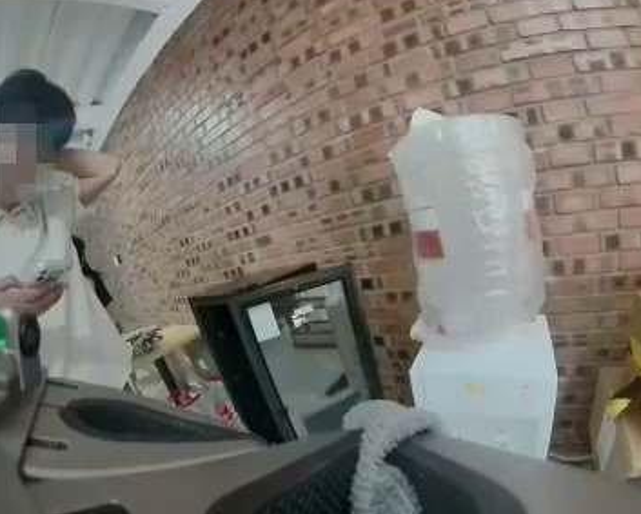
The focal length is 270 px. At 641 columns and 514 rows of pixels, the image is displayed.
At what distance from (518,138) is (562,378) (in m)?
0.720

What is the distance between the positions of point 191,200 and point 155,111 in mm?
622

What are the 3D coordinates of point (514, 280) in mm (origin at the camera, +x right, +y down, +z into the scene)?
(331, 33, 395)

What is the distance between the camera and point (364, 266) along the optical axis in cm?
90.2

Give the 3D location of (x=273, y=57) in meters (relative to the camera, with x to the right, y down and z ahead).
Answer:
(-0.186, -0.705, 0.891)

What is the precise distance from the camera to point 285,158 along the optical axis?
3.215 feet

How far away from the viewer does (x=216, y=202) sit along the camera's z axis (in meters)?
1.307

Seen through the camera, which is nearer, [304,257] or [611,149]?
[611,149]

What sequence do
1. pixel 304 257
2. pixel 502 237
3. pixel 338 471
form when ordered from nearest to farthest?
pixel 338 471 < pixel 502 237 < pixel 304 257

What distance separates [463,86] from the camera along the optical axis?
1.887 ft

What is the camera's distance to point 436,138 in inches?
15.32

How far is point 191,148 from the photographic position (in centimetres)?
132.1

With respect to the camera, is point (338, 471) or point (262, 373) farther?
point (262, 373)

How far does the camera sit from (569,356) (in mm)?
555

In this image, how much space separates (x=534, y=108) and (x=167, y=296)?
2406mm

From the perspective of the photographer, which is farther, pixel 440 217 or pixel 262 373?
pixel 262 373

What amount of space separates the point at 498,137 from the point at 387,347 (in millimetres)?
778

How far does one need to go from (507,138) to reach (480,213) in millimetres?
136

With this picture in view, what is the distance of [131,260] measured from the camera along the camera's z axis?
7.975ft

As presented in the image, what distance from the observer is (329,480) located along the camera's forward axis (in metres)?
0.067

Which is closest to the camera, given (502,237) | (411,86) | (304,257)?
(502,237)

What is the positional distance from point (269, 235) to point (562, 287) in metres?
1.036

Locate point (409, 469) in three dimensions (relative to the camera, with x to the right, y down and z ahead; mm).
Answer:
(27, 68, 69)
